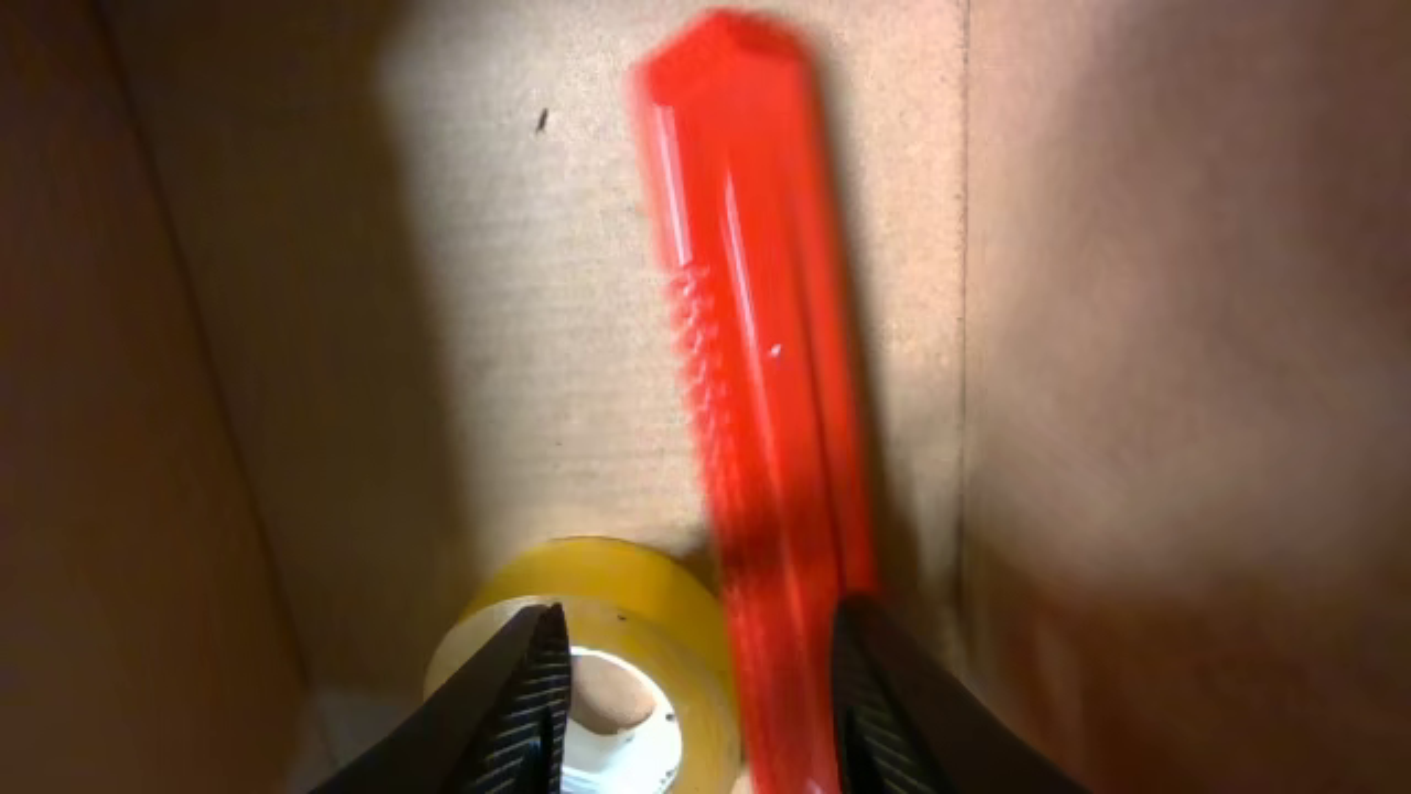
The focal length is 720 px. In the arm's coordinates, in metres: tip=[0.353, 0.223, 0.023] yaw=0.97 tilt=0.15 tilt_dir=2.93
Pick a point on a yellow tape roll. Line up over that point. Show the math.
Yellow tape roll: pixel (644, 616)
Where the gripper would land: (710, 537)
Error right in the picture: about -0.010 m
Error up in the picture: about -0.007 m
Picture right, in the arm's axes = (cos(yaw), sin(yaw)) = (cos(0.97), sin(0.97)) = (0.565, 0.825)
Picture up, in the arm's axes = (-sin(yaw), cos(yaw)) = (-0.825, 0.565)
Move = error right * picture right + error up * picture up = -0.010 * (0.565, 0.825) + (-0.007) * (-0.825, 0.565) = (0.000, -0.012) m
Goal = tip + move = (0.353, 0.223) + (0.000, -0.012) = (0.353, 0.211) m
Distance to move = sqrt(0.000^2 + (-0.012)^2) = 0.012 m
Already lined up (within 0.02 m)? 0.012 < 0.02, so yes
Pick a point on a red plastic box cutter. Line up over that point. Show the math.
Red plastic box cutter: pixel (728, 91)
Where the gripper would land: (710, 537)
Error right in the picture: about 0.003 m
Error up in the picture: about 0.072 m
Picture right, in the arm's axes = (cos(yaw), sin(yaw)) = (cos(0.97), sin(0.97)) = (0.565, 0.825)
Picture up, in the arm's axes = (-sin(yaw), cos(yaw)) = (-0.825, 0.565)
Move = error right * picture right + error up * picture up = 0.003 * (0.565, 0.825) + 0.072 * (-0.825, 0.565) = (-0.058, 0.043) m
Goal = tip + move = (0.353, 0.223) + (-0.058, 0.043) = (0.295, 0.266) m
Distance to move = sqrt((-0.058)^2 + 0.043^2) = 0.072 m
Already lined up (within 0.02 m)? 0.072 >= 0.02, so no
